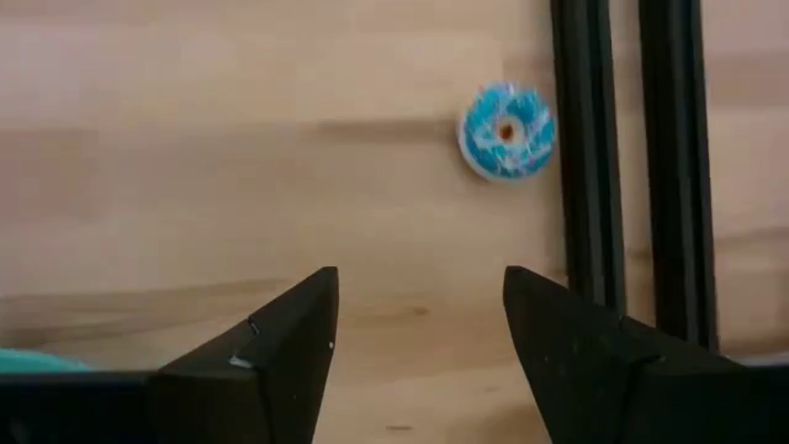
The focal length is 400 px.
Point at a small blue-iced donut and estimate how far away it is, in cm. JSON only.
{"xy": [508, 127], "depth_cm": 20.0}
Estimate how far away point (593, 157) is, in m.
0.215
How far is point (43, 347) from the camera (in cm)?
17.4
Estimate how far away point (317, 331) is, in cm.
8.0
